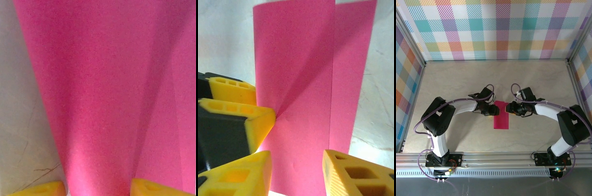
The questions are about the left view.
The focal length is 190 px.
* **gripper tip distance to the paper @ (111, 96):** 2 inches
